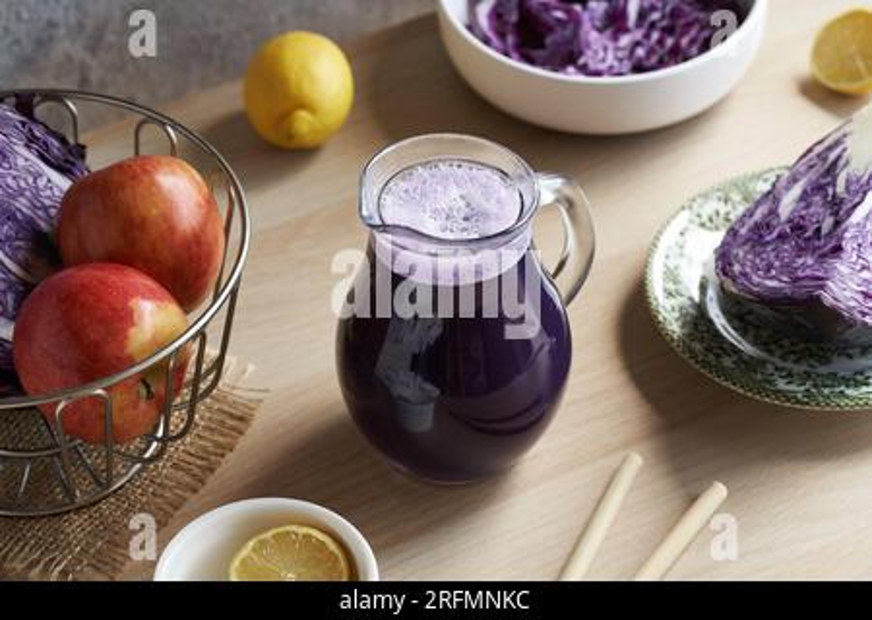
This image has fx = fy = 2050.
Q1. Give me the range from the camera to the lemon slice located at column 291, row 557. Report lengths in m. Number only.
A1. 0.976

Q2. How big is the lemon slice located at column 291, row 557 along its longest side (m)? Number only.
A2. 0.053

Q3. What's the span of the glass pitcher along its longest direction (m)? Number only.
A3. 0.168

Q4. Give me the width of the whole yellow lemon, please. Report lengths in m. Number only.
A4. 0.065

